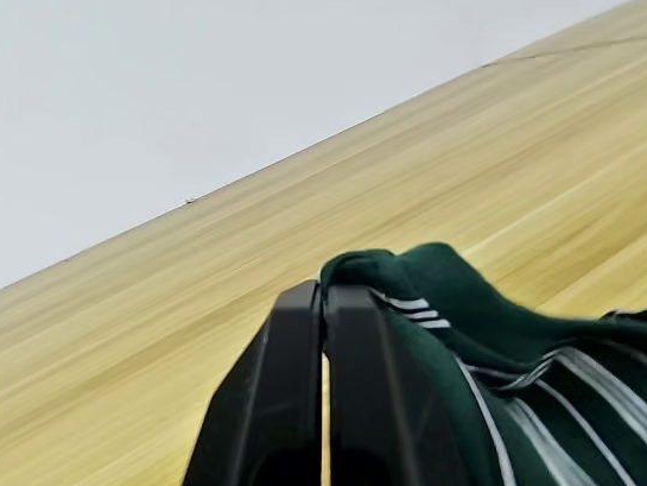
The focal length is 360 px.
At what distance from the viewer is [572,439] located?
153mm

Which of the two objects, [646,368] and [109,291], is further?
[109,291]

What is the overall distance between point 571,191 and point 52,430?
481 mm

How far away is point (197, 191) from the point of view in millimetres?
734

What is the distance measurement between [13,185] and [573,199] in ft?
2.679

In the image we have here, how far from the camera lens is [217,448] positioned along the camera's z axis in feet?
0.180

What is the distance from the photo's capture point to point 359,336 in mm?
69

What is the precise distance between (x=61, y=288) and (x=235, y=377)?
596 mm

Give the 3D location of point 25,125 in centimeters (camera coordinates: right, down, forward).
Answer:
(-50.1, -19.7, 59.6)

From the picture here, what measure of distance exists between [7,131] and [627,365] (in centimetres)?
82.6

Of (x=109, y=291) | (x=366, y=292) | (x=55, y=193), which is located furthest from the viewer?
(x=55, y=193)

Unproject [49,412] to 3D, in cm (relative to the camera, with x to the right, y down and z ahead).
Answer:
(-23.1, 14.3, 29.2)

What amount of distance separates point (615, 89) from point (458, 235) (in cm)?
37.8

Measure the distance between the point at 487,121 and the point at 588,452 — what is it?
0.499 meters

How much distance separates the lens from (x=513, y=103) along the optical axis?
1.908 ft

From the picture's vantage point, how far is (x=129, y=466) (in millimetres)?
224

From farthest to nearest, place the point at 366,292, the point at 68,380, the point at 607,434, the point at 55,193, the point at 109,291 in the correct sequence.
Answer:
the point at 55,193
the point at 109,291
the point at 68,380
the point at 607,434
the point at 366,292

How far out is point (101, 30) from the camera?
1.940 ft

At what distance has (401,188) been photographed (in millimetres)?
448

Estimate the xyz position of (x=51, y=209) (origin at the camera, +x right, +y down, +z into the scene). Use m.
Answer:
(-0.500, -0.061, 0.650)

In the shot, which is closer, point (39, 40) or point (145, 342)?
point (145, 342)

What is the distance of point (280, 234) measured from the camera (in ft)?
1.471
